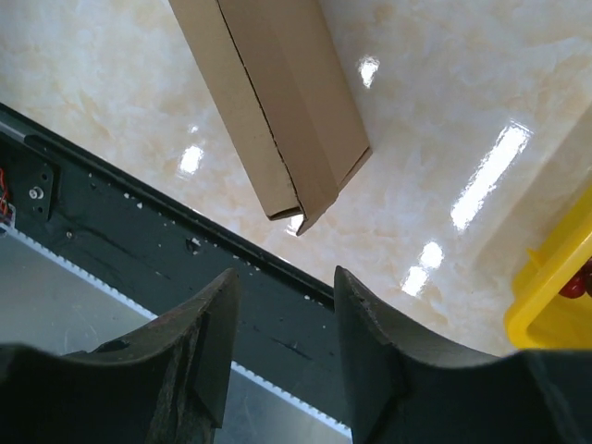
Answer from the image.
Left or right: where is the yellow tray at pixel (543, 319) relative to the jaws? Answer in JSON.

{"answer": "right"}

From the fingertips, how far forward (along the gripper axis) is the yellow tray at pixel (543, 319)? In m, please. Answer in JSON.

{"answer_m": 0.028}

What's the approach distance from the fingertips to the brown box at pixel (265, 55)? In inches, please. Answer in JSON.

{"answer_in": 3.1}

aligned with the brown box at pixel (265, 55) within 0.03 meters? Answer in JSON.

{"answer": false}

